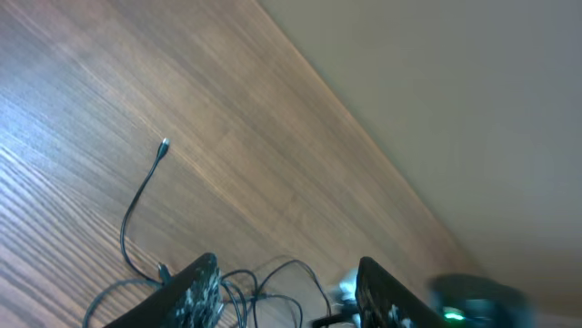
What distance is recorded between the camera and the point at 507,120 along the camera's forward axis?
0.57 m

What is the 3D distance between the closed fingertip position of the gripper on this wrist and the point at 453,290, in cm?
21.1

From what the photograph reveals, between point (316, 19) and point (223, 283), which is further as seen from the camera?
point (316, 19)

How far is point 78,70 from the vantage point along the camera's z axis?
37.7 centimetres

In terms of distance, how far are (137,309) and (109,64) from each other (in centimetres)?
44.1

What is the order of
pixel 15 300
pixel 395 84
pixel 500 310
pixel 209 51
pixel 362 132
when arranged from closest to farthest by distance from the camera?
pixel 500 310
pixel 15 300
pixel 209 51
pixel 395 84
pixel 362 132

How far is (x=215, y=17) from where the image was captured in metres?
0.54

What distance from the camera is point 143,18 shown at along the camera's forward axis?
0.45m

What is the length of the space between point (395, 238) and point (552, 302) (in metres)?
0.65

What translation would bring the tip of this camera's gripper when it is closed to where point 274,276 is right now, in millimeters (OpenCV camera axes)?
(-27, 146, 379)

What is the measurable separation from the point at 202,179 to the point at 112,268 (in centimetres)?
15.9

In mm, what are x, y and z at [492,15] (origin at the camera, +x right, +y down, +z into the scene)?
(321, -237, 466)

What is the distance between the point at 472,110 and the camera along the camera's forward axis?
590 millimetres

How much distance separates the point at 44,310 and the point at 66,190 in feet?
0.41

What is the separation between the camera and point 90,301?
1.067 ft

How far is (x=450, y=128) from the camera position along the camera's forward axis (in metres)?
0.64

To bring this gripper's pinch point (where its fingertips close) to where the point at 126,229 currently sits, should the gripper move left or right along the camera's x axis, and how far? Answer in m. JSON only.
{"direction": "left", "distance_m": 0.204}

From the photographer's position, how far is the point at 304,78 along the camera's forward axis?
0.64m

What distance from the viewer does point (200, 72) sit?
1.606ft

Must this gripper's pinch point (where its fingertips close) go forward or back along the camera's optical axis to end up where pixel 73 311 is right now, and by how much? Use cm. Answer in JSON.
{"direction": "forward", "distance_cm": 21.9}

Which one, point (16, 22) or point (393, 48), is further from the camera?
point (393, 48)

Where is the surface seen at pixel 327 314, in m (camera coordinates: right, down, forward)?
(0.064, 0.265, 0.520)

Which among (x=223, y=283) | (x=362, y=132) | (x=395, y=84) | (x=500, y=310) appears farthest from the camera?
(x=362, y=132)

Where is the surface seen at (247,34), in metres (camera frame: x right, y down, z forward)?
(-0.086, -0.256, 0.578)

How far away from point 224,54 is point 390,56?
324 mm

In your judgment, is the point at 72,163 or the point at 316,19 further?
the point at 316,19

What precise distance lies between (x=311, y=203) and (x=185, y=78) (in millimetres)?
310
